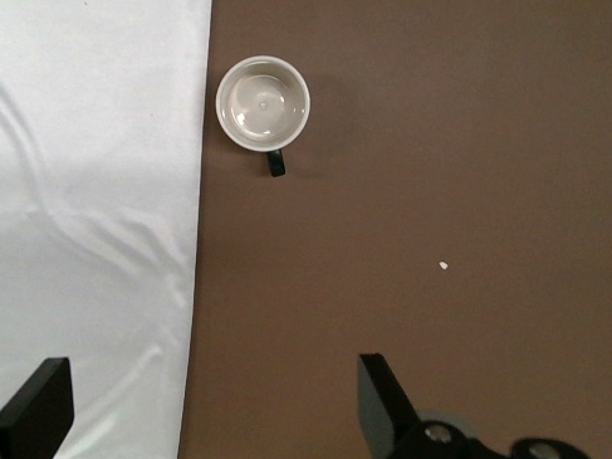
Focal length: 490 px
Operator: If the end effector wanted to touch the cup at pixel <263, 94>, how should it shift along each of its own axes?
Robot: 3.2 cm to the right, 11.7 cm up and 41.8 cm forward.
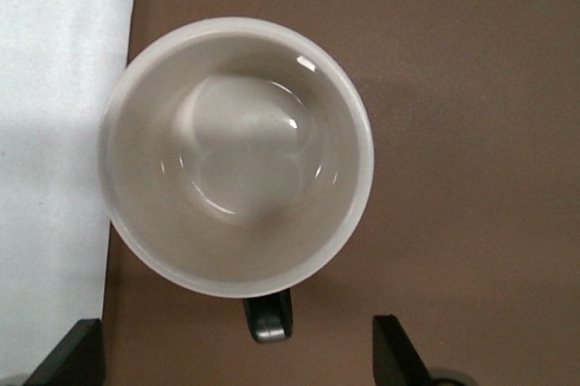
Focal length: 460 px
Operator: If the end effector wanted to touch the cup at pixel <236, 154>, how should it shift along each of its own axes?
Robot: 0.6 cm to the left, 5.2 cm up and 8.2 cm forward.
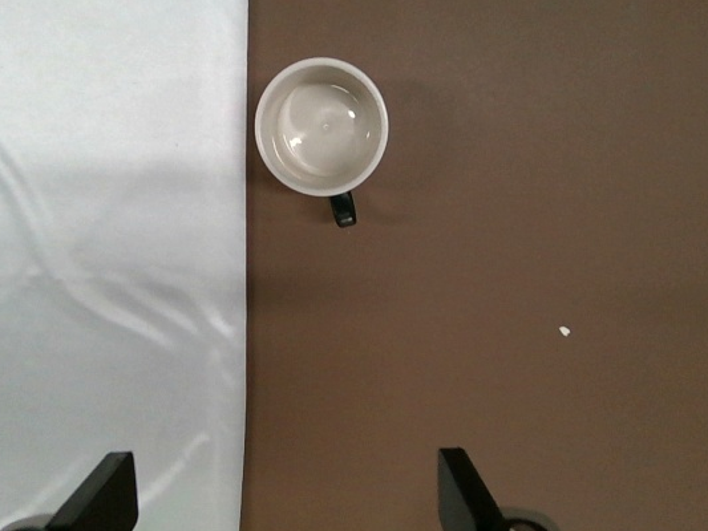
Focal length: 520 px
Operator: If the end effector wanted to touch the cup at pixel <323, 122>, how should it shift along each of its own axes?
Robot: 1.5 cm to the right, 15.3 cm up and 29.4 cm forward.
